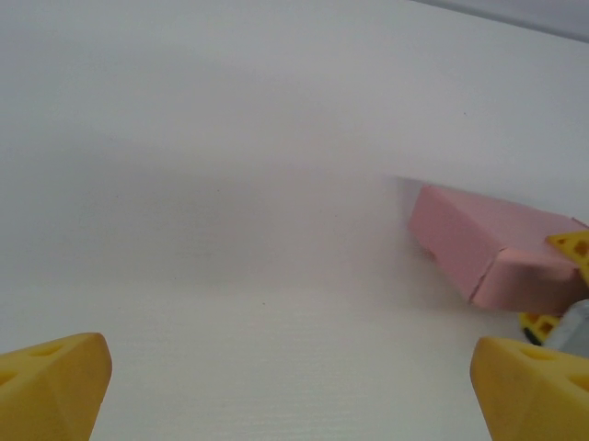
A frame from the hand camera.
sensor-to-spot at (336, 243) distance: 298 mm
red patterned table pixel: Not in this picture
range to the box: 215 mm
